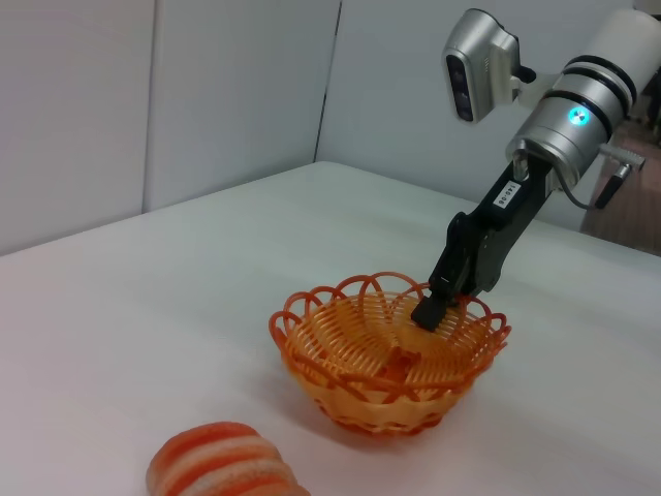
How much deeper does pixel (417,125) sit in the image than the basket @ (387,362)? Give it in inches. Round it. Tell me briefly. 18 inches.
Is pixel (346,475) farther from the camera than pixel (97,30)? no
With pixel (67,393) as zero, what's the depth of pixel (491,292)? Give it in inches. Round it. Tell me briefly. Around 9 inches deeper.
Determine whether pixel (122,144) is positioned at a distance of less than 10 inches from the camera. no
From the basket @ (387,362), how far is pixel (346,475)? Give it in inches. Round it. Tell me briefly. Somewhere around 3 inches.
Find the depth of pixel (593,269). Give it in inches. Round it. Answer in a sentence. That's 27 inches.
